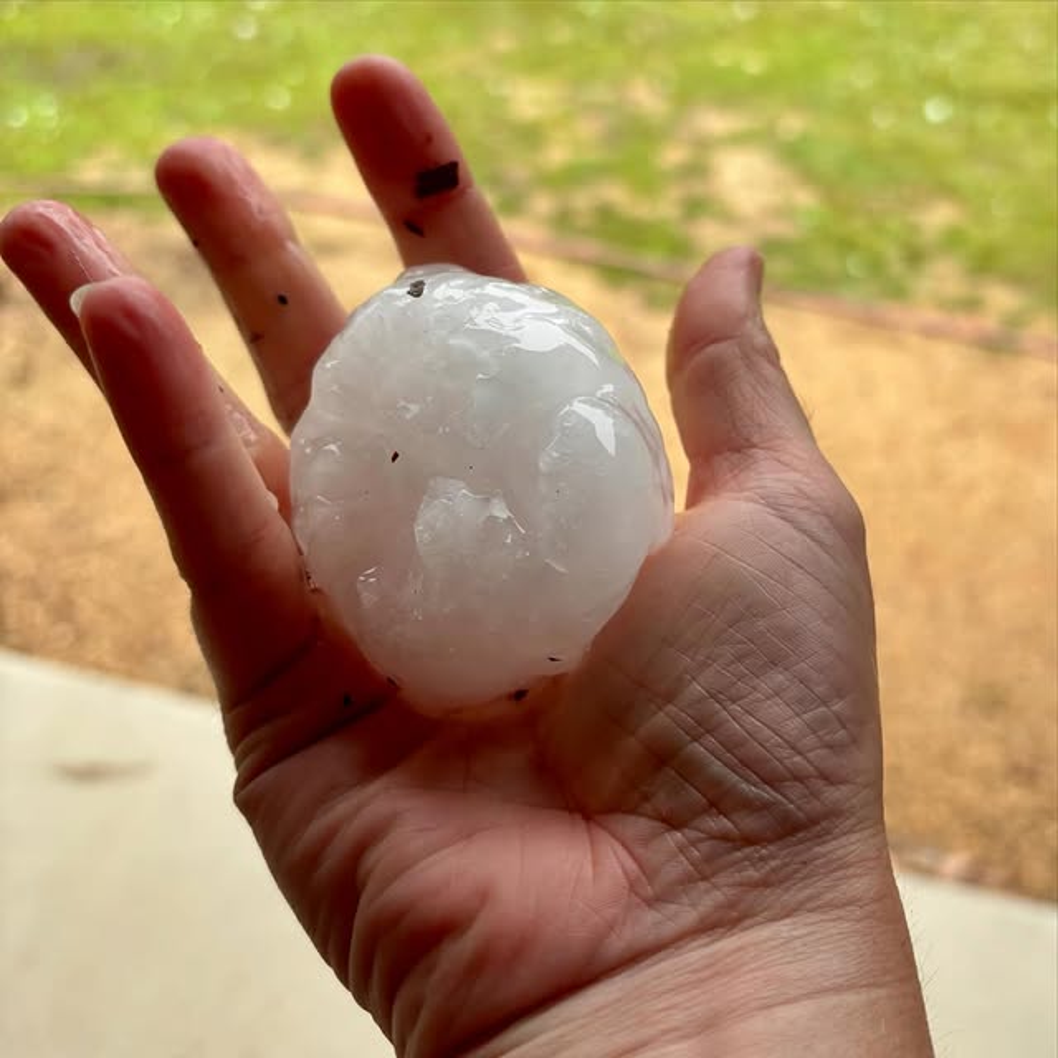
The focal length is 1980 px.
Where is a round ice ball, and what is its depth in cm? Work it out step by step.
Pixel: (476, 483)
Opposite edges: (467, 271), (483, 701)
Size in pixels = √((483 - 467)² + (701 - 271)²) = 430 px
True size ≈ 6.5 cm
Depth = focal length · true size / size in pixels = 1980 · 6.5 / 430 = 29.9 cm
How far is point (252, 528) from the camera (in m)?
0.292
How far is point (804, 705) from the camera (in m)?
0.295
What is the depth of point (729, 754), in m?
0.292
